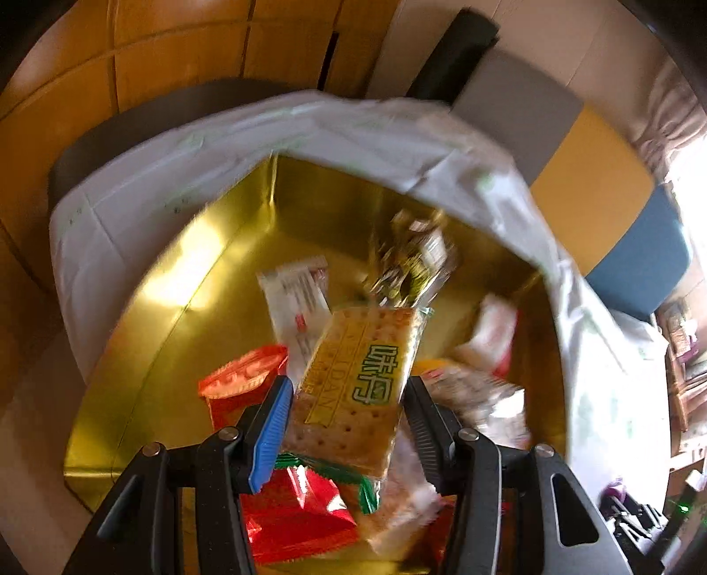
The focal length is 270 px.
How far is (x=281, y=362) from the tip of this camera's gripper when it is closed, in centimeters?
3.5

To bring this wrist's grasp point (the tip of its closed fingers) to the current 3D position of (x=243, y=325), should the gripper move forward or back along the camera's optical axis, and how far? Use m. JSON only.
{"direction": "forward", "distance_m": 0.039}

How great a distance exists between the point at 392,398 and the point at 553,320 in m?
0.177

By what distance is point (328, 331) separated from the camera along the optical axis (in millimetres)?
138

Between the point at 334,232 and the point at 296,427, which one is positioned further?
the point at 334,232

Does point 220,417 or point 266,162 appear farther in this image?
point 266,162

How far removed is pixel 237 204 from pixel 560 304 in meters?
0.367

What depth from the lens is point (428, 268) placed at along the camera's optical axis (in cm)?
18.5

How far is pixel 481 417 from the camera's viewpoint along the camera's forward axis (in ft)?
0.394

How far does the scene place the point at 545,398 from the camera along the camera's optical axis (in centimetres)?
16.2

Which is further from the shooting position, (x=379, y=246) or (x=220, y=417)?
(x=379, y=246)

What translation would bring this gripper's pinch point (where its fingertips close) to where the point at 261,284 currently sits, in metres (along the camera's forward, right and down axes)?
(0.045, -0.057, -0.051)

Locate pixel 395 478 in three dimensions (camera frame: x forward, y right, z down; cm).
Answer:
(11.7, 2.4, 8.6)

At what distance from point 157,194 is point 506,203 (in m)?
0.472

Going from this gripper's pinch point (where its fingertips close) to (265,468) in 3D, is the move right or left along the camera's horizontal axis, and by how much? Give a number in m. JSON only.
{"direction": "left", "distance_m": 0.025}

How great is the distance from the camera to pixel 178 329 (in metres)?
0.156

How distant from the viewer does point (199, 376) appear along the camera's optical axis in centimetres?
14.6

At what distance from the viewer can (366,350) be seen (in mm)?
123

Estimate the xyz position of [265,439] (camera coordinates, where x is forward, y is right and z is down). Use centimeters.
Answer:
(7.6, -2.6, 4.1)

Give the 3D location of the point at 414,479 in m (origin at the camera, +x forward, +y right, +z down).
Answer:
(0.118, 0.035, 0.088)

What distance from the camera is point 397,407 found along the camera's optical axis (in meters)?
0.101

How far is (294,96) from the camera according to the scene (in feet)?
1.319

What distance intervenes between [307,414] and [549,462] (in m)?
0.092

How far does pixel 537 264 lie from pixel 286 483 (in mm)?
262

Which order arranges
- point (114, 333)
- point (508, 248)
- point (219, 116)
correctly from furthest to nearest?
point (219, 116)
point (508, 248)
point (114, 333)

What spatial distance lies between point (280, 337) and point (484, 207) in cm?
31.3

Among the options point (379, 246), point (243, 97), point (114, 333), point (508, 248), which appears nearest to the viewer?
point (114, 333)
